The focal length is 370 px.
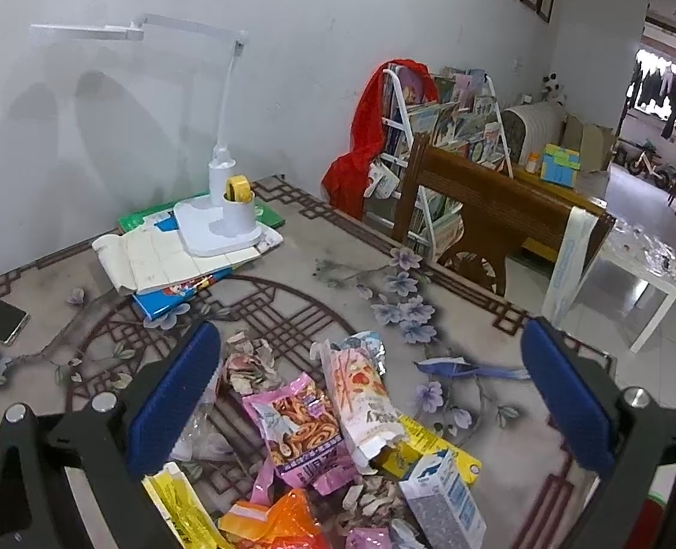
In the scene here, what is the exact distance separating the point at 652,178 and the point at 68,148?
246.04 inches

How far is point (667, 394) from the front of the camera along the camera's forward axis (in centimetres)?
124.1

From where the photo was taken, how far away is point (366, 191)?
45.46 inches

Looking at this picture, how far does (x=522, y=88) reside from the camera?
7.428ft

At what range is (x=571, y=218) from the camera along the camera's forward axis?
531mm

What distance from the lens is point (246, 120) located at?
800 mm

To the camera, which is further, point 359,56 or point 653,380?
point 653,380

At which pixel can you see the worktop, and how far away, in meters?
[73,319], 0.475 meters

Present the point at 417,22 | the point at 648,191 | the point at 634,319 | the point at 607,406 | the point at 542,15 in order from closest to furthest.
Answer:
the point at 607,406 < the point at 417,22 < the point at 634,319 < the point at 542,15 < the point at 648,191

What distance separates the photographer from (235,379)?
0.406 meters

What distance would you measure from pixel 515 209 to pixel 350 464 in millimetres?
505

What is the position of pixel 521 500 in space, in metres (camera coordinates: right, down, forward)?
(0.202, 0.277, 0.338)

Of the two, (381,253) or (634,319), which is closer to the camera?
(381,253)

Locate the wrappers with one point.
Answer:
(295, 423)

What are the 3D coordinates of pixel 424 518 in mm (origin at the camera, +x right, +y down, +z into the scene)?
(70, 226, 277)

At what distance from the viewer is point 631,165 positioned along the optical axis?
4144mm

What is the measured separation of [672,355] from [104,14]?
2.693 metres

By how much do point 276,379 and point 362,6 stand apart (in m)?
0.966

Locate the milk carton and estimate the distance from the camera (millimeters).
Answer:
(443, 507), 269 millimeters

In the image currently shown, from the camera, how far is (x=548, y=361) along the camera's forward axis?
0.096 metres
